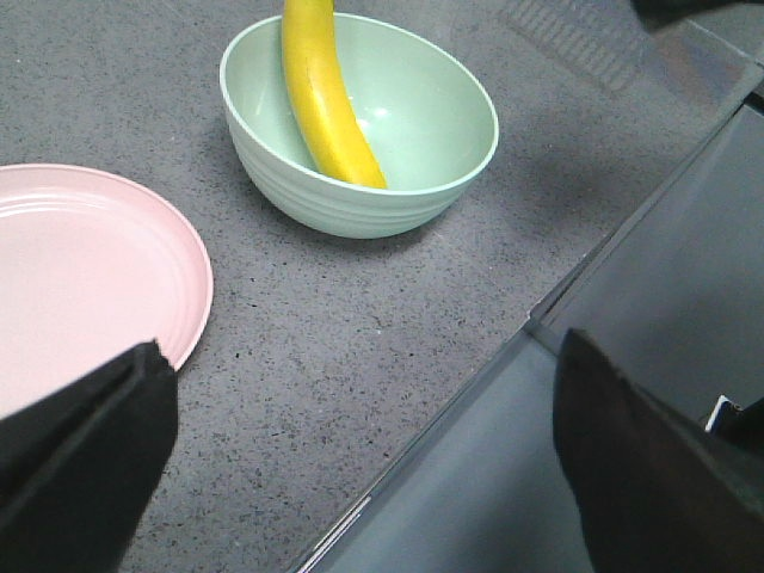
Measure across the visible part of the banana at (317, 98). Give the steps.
Physical span ≈ 4.3 cm
Endpoints: (291, 106), (345, 90)
Apparent span = √((345 − 291)² + (106 − 90)²) = 56 px
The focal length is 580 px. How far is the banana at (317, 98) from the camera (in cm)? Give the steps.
Depth = focal length × physical span / apparent span = 580 × 4.3 / 56 = 44.5 cm
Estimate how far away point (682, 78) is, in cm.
75.0
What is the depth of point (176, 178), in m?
0.44
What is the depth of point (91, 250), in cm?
38.4
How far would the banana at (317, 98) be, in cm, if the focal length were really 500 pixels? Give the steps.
Depth = focal length × physical span / apparent span = 500 × 4.3 / 56 = 38.4 cm
